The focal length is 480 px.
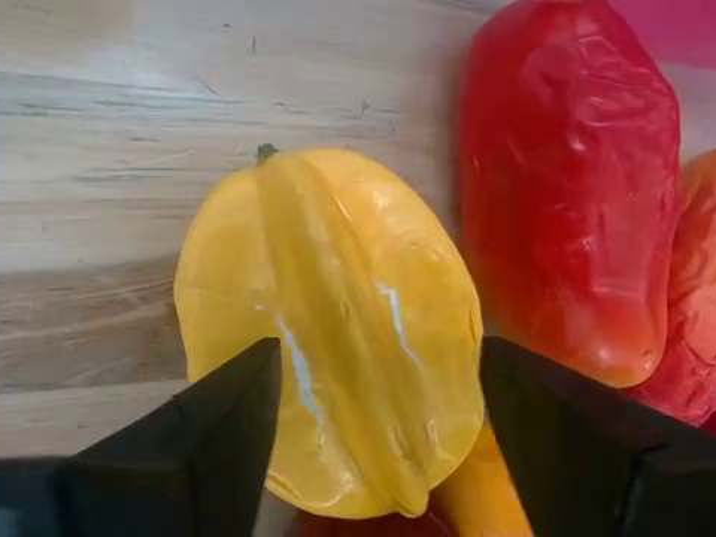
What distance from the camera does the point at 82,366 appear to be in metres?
0.140

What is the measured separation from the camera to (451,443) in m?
0.122

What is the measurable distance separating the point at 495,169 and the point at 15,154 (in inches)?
5.26

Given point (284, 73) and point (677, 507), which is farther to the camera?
point (284, 73)

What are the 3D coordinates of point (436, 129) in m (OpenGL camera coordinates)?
(0.027, 0.048, -0.168)

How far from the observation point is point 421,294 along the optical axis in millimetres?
115

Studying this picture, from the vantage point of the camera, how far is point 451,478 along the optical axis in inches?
6.26

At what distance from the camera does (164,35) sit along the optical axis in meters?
0.133

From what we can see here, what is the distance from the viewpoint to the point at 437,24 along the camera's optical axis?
0.161 m

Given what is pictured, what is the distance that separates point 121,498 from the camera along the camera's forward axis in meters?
0.039

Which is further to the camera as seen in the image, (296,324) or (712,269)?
(712,269)

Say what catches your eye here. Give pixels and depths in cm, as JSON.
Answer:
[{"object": "red pepper", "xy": [564, 178], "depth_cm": 13.2}, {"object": "yellow ridged fruit", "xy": [340, 312], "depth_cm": 10.5}]

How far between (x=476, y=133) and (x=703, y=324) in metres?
0.096

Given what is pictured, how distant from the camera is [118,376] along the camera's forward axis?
144 mm

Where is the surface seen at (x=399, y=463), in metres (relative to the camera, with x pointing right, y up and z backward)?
(0.010, -0.046, -0.114)

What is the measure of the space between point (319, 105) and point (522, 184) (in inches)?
2.61

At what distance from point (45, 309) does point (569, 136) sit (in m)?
0.153
